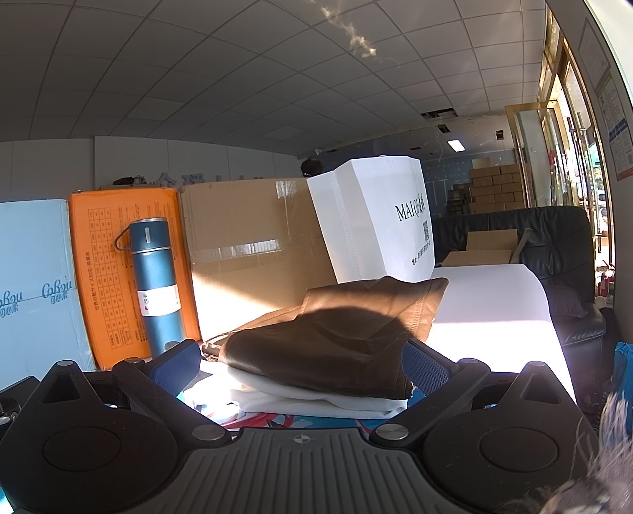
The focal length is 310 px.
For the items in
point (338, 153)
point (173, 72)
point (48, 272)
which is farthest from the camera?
point (338, 153)

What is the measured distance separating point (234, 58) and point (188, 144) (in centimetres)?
219.1

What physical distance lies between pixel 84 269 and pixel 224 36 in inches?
99.75

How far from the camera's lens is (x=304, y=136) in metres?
5.015

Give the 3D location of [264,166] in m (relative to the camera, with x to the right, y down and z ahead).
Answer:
(-0.927, -1.623, 5.409)

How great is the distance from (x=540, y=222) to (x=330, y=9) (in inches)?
83.09

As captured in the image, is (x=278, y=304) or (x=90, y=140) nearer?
(x=278, y=304)

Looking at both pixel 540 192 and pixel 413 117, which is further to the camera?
pixel 413 117

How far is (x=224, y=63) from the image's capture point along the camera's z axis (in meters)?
2.467

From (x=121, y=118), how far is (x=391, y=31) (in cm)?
310.1

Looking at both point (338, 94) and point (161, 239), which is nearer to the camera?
point (161, 239)

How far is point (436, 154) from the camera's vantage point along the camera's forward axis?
567.5 cm

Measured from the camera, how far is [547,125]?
3348 millimetres

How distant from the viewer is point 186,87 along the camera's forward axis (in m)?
2.746

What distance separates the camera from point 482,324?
0.411 m

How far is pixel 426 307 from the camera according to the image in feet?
1.006

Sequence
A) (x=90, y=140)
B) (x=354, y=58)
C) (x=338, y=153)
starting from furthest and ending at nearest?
1. (x=338, y=153)
2. (x=90, y=140)
3. (x=354, y=58)

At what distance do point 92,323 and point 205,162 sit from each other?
4613 mm

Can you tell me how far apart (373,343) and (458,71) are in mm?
3872

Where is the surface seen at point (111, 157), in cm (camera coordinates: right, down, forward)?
(-267.2, -134.9, 332.2)

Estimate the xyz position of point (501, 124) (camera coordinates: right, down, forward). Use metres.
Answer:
(3.278, -2.335, 4.422)

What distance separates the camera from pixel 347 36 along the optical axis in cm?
231.4

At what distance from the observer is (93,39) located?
145.6cm
